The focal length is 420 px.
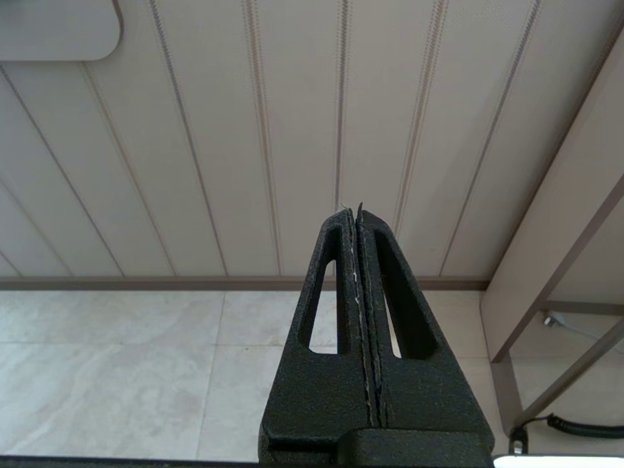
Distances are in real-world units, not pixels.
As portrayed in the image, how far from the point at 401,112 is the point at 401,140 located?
52 millimetres

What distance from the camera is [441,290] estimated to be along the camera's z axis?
99.5 centimetres

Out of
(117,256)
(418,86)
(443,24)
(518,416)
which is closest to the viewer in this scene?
(443,24)

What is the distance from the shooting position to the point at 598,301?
944mm

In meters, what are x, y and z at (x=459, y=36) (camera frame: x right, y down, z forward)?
(0.198, -0.263, 0.565)

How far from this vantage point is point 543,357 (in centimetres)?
89.7

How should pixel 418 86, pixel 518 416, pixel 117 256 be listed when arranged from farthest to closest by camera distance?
pixel 117 256 > pixel 518 416 > pixel 418 86

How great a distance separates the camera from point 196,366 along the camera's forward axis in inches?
34.42

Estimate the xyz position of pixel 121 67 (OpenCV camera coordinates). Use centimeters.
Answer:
(-26.5, -23.3, 59.9)

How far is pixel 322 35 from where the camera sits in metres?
0.567

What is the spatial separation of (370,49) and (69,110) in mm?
457

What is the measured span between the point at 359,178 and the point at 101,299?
655mm

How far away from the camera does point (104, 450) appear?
80.1 centimetres

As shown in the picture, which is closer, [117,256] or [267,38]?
[267,38]

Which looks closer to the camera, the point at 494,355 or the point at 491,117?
the point at 491,117

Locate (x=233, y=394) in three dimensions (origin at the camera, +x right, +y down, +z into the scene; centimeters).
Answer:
(-15.4, 31.6, 83.9)

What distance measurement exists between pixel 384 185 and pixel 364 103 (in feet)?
0.565

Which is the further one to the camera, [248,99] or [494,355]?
[494,355]

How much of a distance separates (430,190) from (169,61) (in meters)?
0.479

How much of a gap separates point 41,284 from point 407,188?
2.812 ft

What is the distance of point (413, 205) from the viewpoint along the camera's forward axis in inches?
31.51

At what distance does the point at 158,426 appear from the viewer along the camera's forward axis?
0.799m

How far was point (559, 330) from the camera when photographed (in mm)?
929
